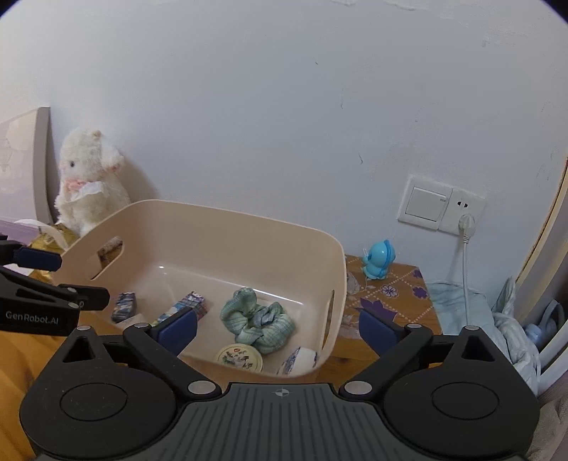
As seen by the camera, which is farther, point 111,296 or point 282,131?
point 282,131

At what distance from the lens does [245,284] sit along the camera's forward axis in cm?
38.5

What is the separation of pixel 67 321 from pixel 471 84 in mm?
565

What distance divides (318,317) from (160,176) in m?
0.38

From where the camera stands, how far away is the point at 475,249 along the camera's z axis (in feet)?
1.47

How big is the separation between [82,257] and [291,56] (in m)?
0.40

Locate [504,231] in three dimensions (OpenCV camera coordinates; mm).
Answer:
(473, -40, 413)

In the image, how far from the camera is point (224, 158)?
0.43 meters

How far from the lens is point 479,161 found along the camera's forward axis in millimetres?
355

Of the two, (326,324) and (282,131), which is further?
(282,131)

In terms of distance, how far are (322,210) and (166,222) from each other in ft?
0.85

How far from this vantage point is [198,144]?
418mm

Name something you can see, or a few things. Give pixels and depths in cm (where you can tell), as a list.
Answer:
- cable [465,220]
- round tin [240,357]: 26.8 cm
- blue-and-white patterned box [298,360]
- green scrunchie [257,321]: 31.1 cm
- beige plastic basket [270,234]: 33.4 cm

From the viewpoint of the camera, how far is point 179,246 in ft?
1.24

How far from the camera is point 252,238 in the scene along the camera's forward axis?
0.34 metres

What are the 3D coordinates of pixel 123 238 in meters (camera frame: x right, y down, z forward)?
(-0.223, -0.018, 0.329)

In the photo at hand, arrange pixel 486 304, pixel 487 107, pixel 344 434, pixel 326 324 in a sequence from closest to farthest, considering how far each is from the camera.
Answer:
pixel 344 434
pixel 326 324
pixel 487 107
pixel 486 304

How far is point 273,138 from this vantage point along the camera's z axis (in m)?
0.40
